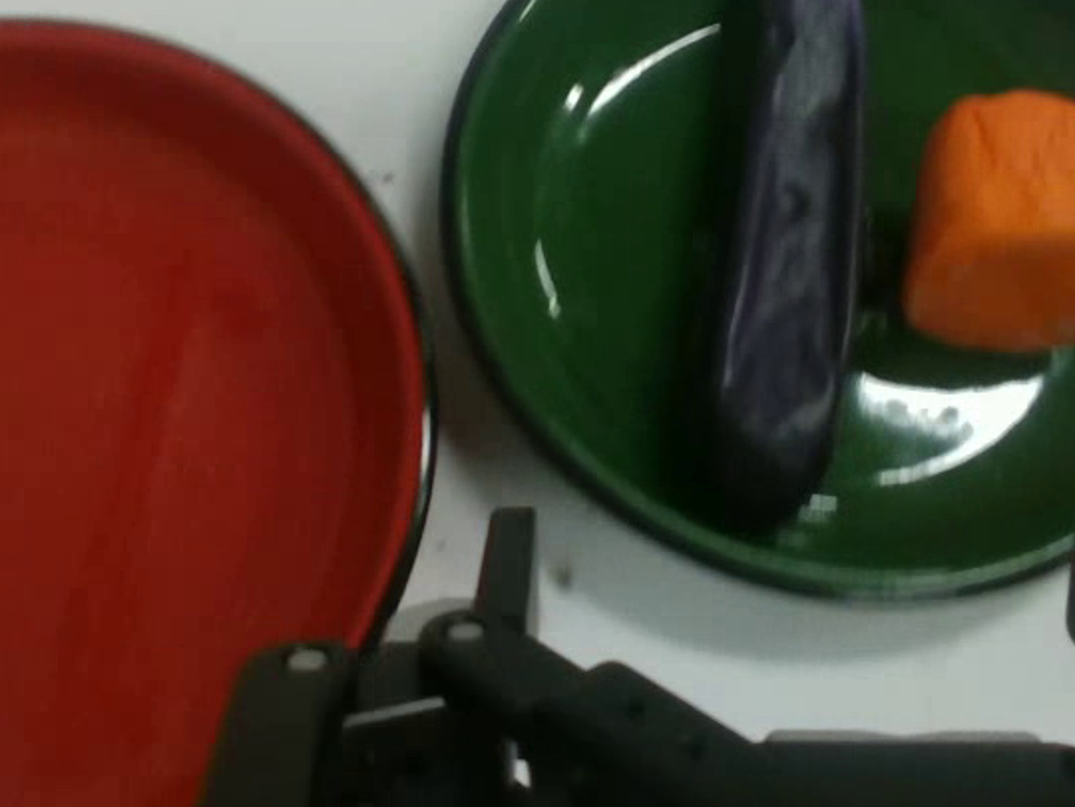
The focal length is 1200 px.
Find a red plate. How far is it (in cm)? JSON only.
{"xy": [160, 409], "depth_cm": 32.4}
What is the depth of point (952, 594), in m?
0.290
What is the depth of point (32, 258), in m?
0.339
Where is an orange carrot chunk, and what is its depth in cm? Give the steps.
Position in the image: (1022, 220)
Edges: (1015, 352), (1051, 95)
Apparent size = sqrt((1051 - 1015)**2 + (352 - 95)**2) = 260 px
True size ~ 6.9 cm
Depth = focal length * true size / apparent size = 1200 * 6.9 / 260 = 31.8 cm
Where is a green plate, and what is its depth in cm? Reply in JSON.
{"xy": [580, 248], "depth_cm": 35.0}
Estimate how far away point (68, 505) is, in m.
0.315
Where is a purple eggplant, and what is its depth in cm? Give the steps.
Position in the image: (787, 248)
Edges: (742, 180), (860, 195)
Apparent size = sqrt((860 - 742)**2 + (195 - 180)**2) = 119 px
True size ~ 3.1 cm
Depth = focal length * true size / apparent size = 1200 * 3.1 / 119 = 31.3 cm
